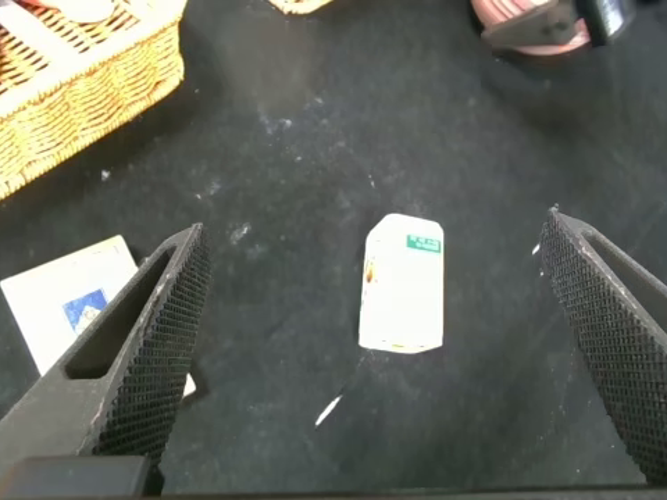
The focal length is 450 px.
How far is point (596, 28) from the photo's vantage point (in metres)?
0.282

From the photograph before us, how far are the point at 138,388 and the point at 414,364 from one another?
24.0 centimetres

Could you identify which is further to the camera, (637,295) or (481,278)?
(481,278)

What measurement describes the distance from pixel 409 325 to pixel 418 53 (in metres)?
0.252

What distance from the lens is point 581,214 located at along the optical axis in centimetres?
38.2

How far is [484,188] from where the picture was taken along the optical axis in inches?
14.24

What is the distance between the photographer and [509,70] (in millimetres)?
415

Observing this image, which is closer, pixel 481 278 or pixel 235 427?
pixel 235 427

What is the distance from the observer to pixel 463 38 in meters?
0.410

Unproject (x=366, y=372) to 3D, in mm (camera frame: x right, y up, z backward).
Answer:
(21, -78, -286)

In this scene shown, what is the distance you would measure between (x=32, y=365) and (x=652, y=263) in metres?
0.467

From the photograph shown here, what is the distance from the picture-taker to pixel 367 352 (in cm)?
29.0

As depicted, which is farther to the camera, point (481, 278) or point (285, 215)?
point (481, 278)

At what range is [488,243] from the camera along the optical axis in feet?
1.132

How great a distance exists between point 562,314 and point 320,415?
205 millimetres

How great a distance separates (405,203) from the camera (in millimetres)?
335

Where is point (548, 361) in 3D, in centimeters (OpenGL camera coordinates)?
(15.7, -8.2, -32.5)
